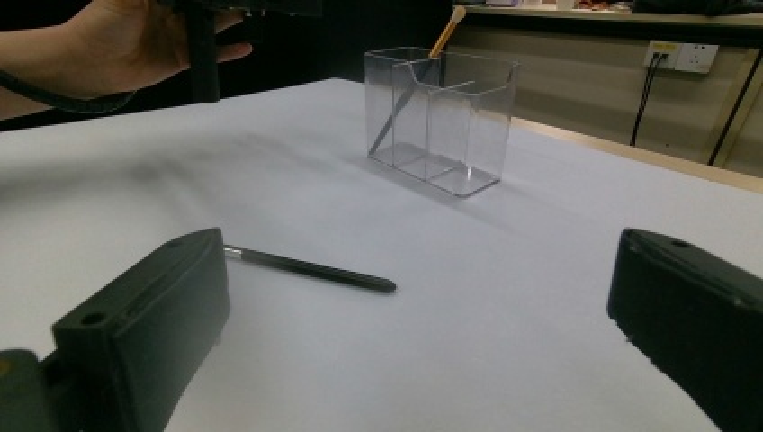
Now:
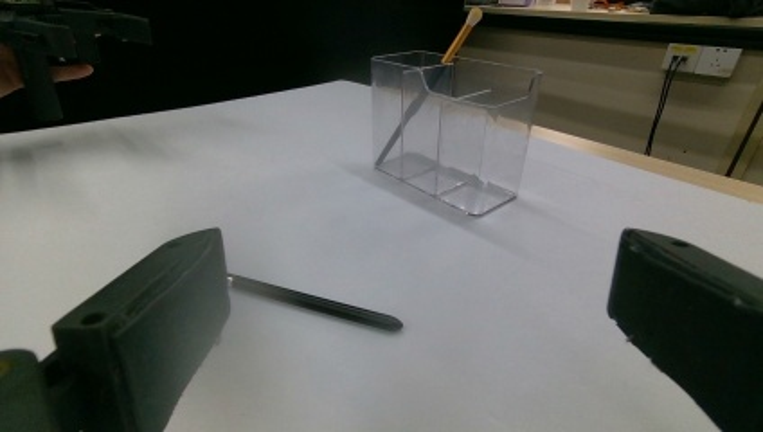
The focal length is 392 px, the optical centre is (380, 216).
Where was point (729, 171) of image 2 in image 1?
[711, 161]
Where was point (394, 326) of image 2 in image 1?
[389, 288]
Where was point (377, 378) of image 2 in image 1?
[374, 331]
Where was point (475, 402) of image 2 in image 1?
[461, 347]
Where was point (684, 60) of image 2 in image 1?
[664, 57]
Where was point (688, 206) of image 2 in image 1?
[656, 186]
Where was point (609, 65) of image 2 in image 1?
[593, 62]
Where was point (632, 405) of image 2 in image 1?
[595, 347]
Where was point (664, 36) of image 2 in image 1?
[645, 34]
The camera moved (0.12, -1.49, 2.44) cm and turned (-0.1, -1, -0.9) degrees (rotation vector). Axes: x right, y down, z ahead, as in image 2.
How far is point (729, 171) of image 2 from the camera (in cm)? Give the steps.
Match in image 1: (711, 161)
Lens distortion: small
With the camera's turn undone = (711, 161) rotated by (0.1, 1, 0.9) degrees = (724, 165)
Disparity in y = 165 - 171 = -6 px, too small to triangulate
Estimated depth ≈ 119.8 cm
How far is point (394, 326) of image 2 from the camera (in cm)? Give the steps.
Match in image 1: (389, 288)
Lens distortion: small
With the camera's turn undone = (389, 288) rotated by (0.1, 1, 0.9) degrees = (395, 288)
Disparity in y = 288 - 326 = -38 px
Pixels from centre = 288 - 216 = 72 px
Depth = (focal length × move down - pixels from centre × move ahead) / disparity = (392 × (-1.49) - 72 × 2.44) / (-38) = (-584.08 - 175.68) / (-38) = -759.76 / (-38) = 20.0 cm
